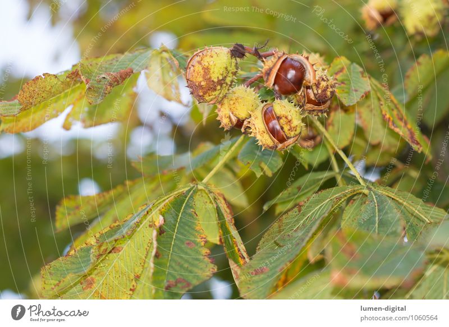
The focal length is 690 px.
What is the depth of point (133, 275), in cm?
60.0
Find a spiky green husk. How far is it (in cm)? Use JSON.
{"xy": [211, 74], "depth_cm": 60.3}
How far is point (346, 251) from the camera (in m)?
0.528
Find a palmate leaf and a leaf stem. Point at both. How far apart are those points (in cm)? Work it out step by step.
Palmate leaf: at (147, 252), depth ≈ 60.4 cm
Leaf stem: at (338, 150), depth ≈ 66.9 cm
Gap in the image plane ≈ 19.9 cm
Depth gap = 66.9 − 60.4 = 6.5 cm
Straight-line distance = √(gap in the image plane² + depth gap²) = √(19.9² + 6.5²) = 20.9 cm
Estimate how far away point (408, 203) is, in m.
0.622
